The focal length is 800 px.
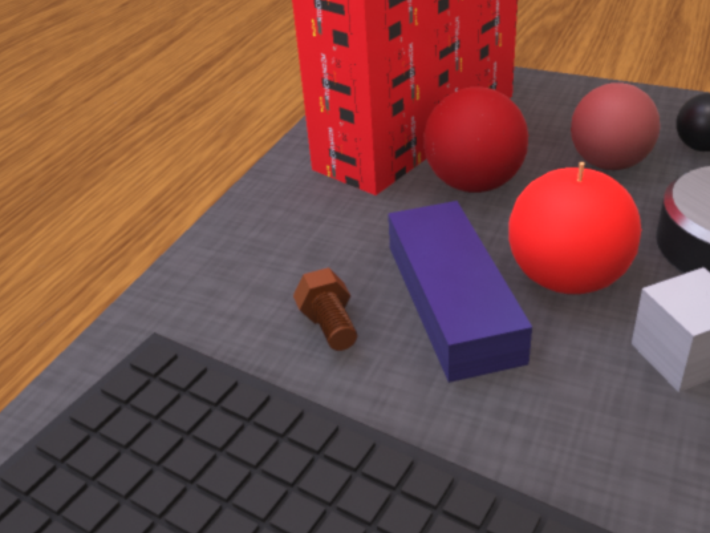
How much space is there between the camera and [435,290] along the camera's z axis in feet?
1.333

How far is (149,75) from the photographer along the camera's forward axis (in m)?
2.406

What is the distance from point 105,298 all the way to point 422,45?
122.8cm

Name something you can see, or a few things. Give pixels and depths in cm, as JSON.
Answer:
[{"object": "bolt", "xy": [327, 306], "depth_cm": 41.3}, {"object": "ball", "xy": [708, 121], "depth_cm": 51.5}]

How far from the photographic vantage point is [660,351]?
38.0 centimetres

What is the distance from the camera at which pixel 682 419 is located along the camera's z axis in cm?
36.2

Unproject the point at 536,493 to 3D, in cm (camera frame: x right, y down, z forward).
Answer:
(7.7, 9.6, 33.7)

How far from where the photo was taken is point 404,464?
1.094 feet

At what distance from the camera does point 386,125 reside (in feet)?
1.655

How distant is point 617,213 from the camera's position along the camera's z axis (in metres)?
0.397

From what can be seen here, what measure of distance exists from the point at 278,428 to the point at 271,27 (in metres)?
2.461

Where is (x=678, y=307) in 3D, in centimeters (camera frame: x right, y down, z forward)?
(15.2, 1.9, 36.7)

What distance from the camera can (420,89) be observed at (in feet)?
1.701

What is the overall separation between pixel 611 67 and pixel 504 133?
1.960 meters
